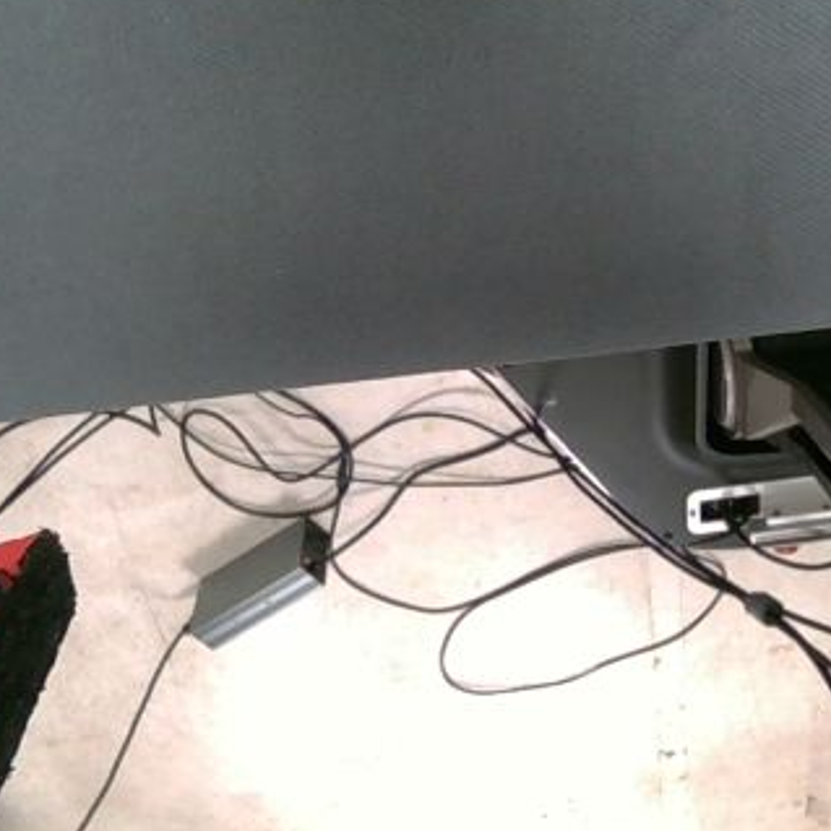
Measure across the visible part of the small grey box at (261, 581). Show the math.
Physical size ≈ 22.0 cm
Edge pixels: (191, 627), (327, 540)
Size in the image = sqrt((327 - 191)^2 + (627 - 540)^2) = 161 px
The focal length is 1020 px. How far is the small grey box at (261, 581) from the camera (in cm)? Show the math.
Depth = focal length * physical size / size in the image = 1020 * 22.0 / 161 = 139.4 cm
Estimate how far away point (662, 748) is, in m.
1.727
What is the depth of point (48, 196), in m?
0.182
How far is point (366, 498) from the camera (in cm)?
137.2
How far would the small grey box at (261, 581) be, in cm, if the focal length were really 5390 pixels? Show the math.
Depth = focal length * physical size / size in the image = 5390 * 22.0 / 161 = 736.5 cm
